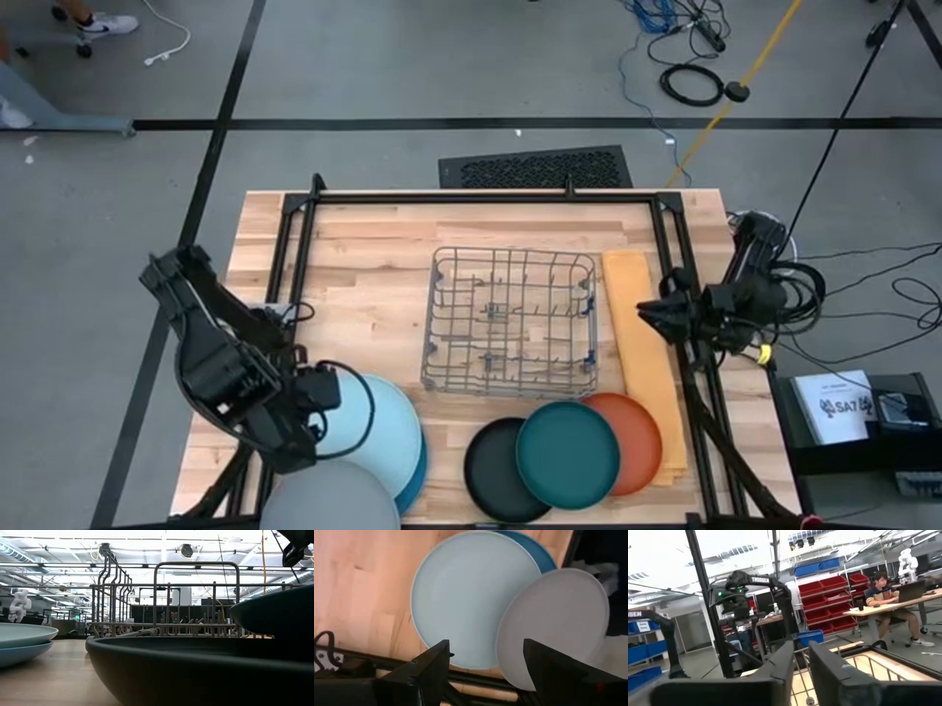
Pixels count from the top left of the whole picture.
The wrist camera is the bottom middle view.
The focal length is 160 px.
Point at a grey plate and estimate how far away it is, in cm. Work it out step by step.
Pixel: (556, 623)
Edge pixels: (496, 652), (607, 599)
Apparent size = √((607 − 496)² + (652 − 599)²) = 123 px
True size ≈ 25.6 cm
Distance from the camera = focal length × true size ÷ apparent size = 160 × 25.6 ÷ 123 = 33.3 cm
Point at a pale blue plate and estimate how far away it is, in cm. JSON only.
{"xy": [471, 599], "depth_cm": 33.1}
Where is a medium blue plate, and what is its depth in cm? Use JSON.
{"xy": [537, 549], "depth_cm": 31.4}
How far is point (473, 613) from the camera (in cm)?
33.7
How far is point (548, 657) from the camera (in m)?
0.08
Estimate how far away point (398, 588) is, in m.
0.31
